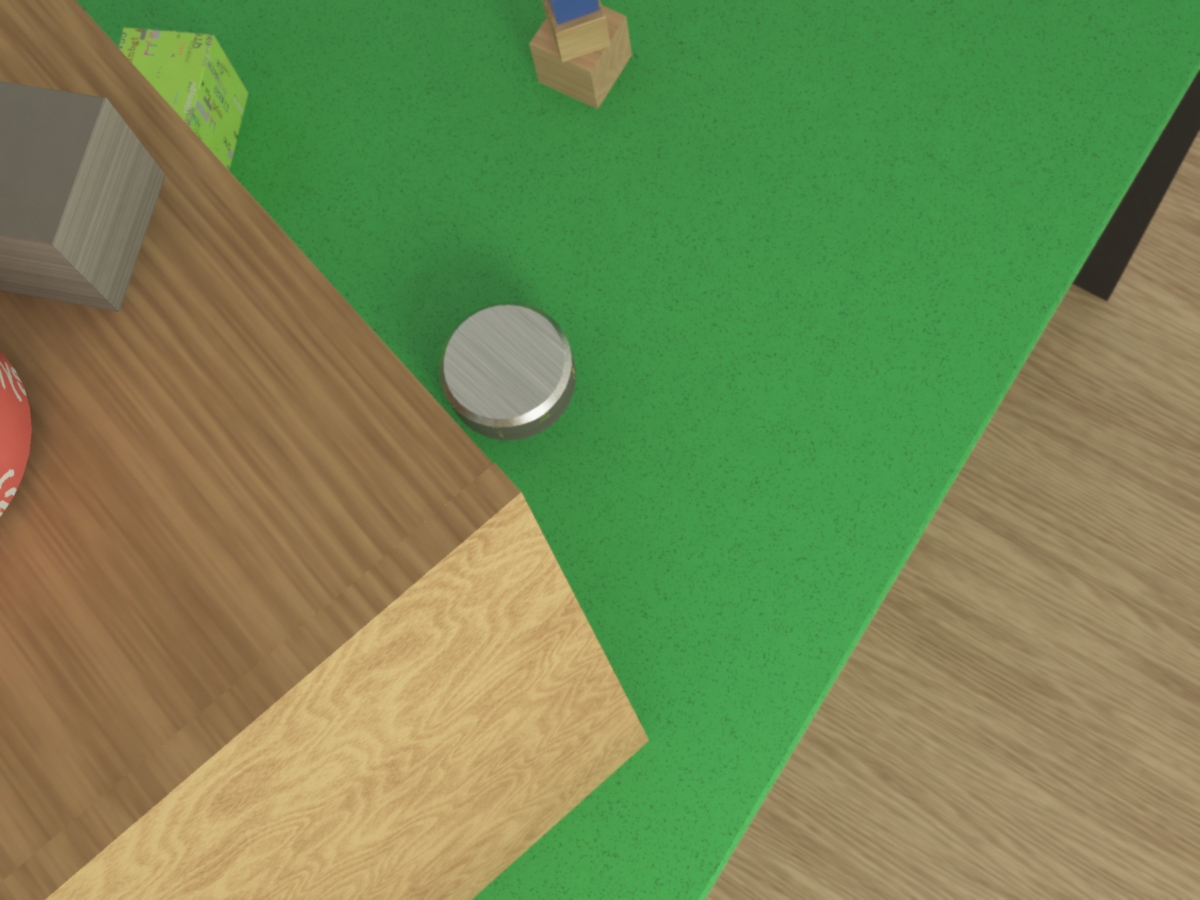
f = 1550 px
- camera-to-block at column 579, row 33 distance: 99.9 cm
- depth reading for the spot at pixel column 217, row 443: 44.3 cm
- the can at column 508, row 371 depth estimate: 97.2 cm
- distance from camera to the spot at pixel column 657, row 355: 100.4 cm
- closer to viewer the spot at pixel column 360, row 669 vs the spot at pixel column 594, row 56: the spot at pixel column 360, row 669
